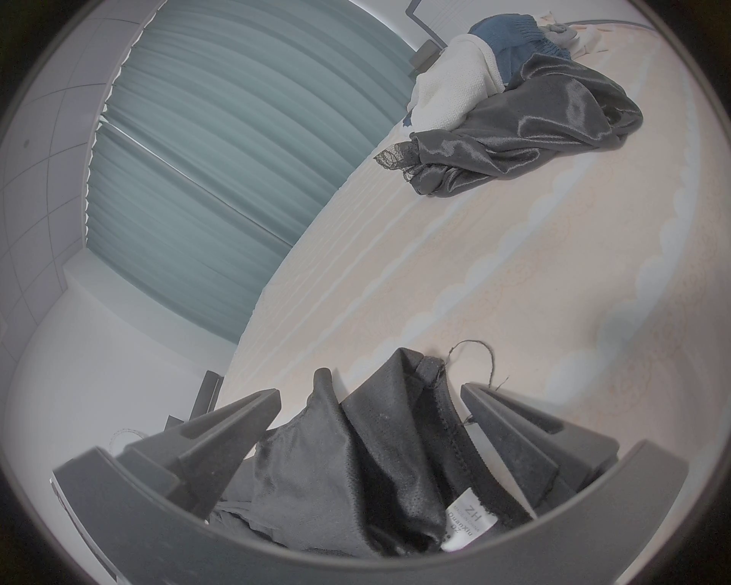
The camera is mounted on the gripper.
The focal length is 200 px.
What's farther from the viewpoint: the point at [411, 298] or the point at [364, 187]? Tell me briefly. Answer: The point at [364, 187] is further.
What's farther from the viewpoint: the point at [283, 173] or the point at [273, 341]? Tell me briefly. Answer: The point at [283, 173] is further.
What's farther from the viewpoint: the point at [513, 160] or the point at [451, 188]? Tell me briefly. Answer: The point at [451, 188] is further.
